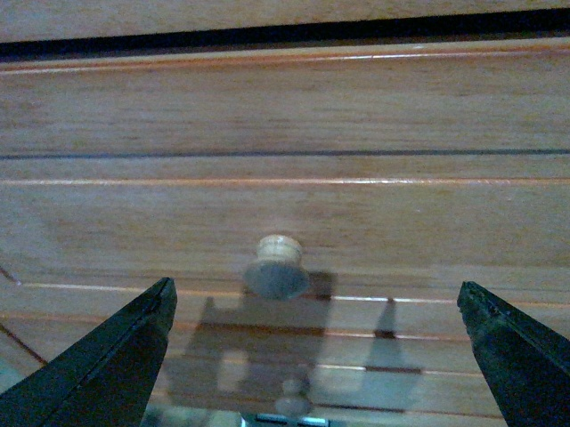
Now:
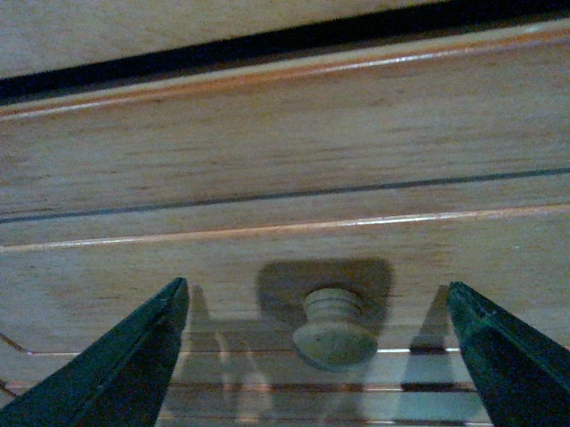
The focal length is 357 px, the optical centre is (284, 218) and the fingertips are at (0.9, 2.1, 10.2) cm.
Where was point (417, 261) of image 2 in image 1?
[345, 216]
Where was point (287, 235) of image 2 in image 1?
[244, 186]
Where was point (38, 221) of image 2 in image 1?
[43, 160]
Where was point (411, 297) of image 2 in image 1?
[342, 248]
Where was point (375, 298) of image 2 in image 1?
[313, 246]
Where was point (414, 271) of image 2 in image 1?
[343, 225]
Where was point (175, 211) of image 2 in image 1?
[157, 160]
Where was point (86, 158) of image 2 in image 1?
[90, 110]
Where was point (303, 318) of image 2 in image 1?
[254, 257]
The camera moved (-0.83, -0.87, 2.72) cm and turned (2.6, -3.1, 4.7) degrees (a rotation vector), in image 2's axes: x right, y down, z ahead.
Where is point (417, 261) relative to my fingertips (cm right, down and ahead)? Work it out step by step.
Match in image 1: (345, 216)
Lens distortion: small
Corrected for the turn = (345, 216) rotated by (-2.6, 3.1, -4.7) degrees = (365, 226)
Parallax in x = 365 − 417 = -52 px
Pixels from centre = 365 − 284 = 81 px
Depth = (focal length × move right − pixels from centre × move ahead) / parallax = (357 × (-0.83) − 81 × 2.72) / (-52) = (-296.31 − 220.32) / (-52) = -516.63 / (-52) = 9.9 cm
Right of the camera = (x − centre x) × depth / focal length = (417 − 284) × 9.9 / 357 = 3.7 cm
Down from the camera = (y − centre y) × depth / focal length = (261 − 218) × 9.9 / 357 = 1.2 cm
From the fingertips = (right, down, depth) − fingertips = (3.7, 1.2, 9.9) − (0.9, 2.1, 10.2) = (2.8, -0.9, -0.3) cm
Would closing now pinch that exact spot? maybe
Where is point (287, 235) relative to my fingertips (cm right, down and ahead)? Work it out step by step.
Match in image 1: (244, 186)
Lens distortion: small
Corrected for the turn = (244, 186) rotated by (-2.6, 3.1, -4.7) degrees = (262, 205)
Parallax in y = 205 − 235 = -30 px
Pixels from centre = 205 − 218 = -13 px
Depth = (focal length × move down − pixels from centre × move ahead) / parallax = (357 × (-0.87) − (-13) × 2.72) / (-30) = (-310.59 − (-35.36)) / (-30) = -275.23 / (-30) = 9.2 cm
Right of the camera = (x − centre x) × depth / focal length = (287 − 284) × 9.2 / 357 = 0.1 cm
Down from the camera = (y − centre y) × depth / focal length = (235 − 218) × 9.2 / 357 = 0.4 cm
From the fingertips = (right, down, depth) − fingertips = (0.1, 0.4, 9.2) − (0.9, 2.1, 10.2) = (-0.8, -1.7, -1.0) cm
Would closing now pinch that exact spot? no
